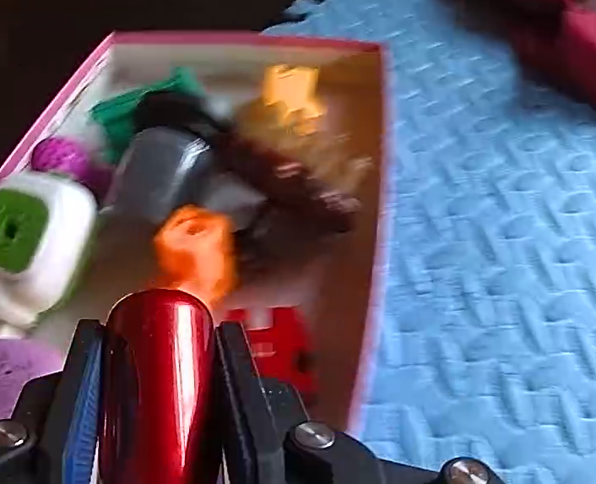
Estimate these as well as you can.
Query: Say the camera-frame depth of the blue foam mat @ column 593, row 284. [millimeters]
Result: 226 millimeters.
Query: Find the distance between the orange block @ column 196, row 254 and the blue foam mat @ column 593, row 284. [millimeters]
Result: 190 millimeters.
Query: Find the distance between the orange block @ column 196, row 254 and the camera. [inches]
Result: 7.3 inches.
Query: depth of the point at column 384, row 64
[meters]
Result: 0.280 meters.
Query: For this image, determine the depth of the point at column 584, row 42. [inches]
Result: 11.2 inches.
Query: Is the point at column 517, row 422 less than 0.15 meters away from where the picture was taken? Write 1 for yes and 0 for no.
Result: 0
